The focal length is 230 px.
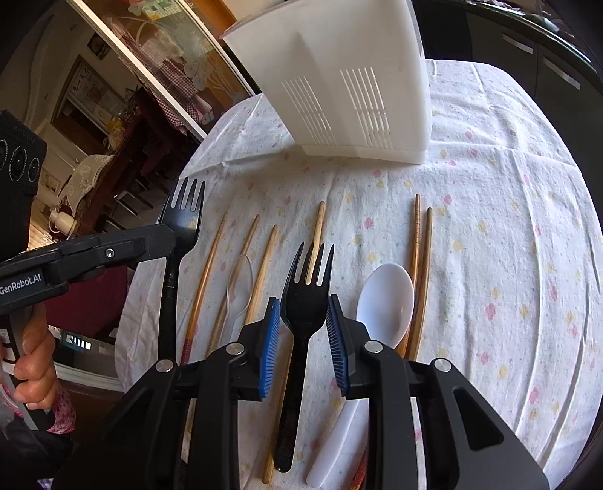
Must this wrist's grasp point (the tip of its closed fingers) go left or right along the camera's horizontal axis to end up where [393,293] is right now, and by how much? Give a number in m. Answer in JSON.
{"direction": "right", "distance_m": 0.060}

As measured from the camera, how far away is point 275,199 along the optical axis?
0.230 m

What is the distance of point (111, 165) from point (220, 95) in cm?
101.5

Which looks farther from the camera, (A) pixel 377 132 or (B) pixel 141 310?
(B) pixel 141 310

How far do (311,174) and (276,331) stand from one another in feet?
0.552

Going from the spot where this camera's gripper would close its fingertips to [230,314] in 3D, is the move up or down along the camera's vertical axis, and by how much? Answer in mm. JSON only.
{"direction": "down", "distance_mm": 21}

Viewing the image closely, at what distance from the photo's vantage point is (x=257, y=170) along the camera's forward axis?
10.59 inches

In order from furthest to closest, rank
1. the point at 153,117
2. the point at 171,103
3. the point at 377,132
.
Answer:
the point at 153,117 > the point at 171,103 > the point at 377,132

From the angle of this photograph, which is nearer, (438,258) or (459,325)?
(459,325)

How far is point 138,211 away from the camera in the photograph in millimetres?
2300

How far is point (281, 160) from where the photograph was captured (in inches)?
10.19

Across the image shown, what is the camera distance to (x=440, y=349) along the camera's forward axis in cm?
11.4

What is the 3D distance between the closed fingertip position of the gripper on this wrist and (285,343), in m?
0.046

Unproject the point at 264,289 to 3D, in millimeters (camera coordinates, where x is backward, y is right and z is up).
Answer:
(-190, -30, -34)

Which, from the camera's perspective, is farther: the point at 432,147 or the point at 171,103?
the point at 171,103

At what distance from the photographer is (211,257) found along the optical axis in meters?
0.234

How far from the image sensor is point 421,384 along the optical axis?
63 mm

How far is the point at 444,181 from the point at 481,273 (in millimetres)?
81

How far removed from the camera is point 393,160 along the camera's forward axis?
187mm

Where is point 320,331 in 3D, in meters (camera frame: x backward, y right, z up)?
(-0.154, 0.015, -0.057)

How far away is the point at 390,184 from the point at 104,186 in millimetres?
1882

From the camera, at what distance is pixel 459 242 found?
13.5cm

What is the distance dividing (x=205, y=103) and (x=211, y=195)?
3.904 feet

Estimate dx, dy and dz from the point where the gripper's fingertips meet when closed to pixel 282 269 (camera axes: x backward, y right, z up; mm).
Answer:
(-61, -15, 20)

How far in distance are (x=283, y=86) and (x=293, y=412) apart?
0.717ft

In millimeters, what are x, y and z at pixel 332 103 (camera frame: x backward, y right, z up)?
(-157, 26, 115)

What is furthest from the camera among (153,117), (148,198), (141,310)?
(148,198)
